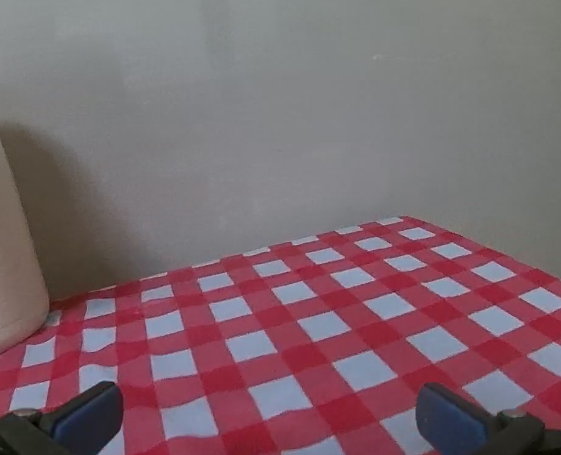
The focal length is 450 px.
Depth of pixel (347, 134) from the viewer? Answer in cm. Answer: 54.2 cm
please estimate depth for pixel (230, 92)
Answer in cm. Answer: 48.4 cm
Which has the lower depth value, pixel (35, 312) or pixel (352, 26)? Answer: Pixel (35, 312)
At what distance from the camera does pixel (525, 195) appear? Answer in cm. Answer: 67.6 cm
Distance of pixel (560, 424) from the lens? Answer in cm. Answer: 18.7 cm
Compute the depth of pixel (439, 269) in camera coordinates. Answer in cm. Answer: 38.7 cm
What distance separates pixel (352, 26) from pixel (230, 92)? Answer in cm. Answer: 17.4 cm
